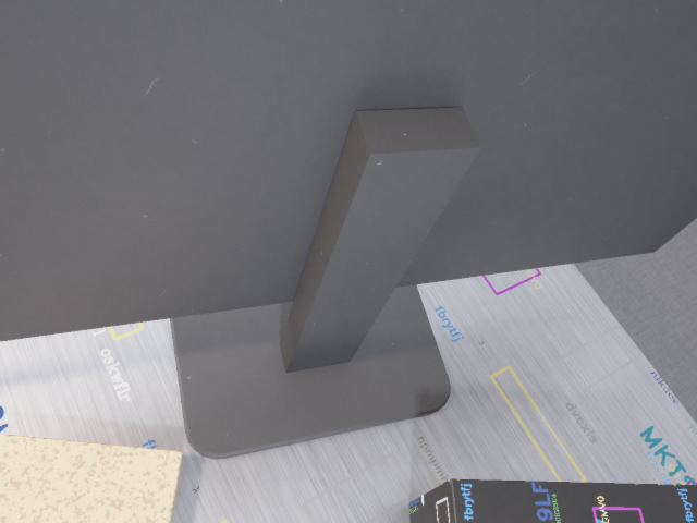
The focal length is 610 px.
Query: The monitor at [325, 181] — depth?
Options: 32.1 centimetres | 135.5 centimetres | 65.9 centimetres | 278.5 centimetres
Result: 32.1 centimetres
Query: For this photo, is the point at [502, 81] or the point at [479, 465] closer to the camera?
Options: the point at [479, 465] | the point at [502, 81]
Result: the point at [502, 81]
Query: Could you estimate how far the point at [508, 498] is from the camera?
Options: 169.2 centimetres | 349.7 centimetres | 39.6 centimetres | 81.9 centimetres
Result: 39.6 centimetres
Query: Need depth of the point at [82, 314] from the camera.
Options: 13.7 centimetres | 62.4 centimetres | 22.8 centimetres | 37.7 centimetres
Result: 37.7 centimetres
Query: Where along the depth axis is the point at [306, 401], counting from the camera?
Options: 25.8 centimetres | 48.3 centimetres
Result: 48.3 centimetres
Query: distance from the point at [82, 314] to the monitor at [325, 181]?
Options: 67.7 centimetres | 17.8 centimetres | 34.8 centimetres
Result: 17.8 centimetres
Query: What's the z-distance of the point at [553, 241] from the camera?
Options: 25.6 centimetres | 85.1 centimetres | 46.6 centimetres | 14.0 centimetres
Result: 46.6 centimetres
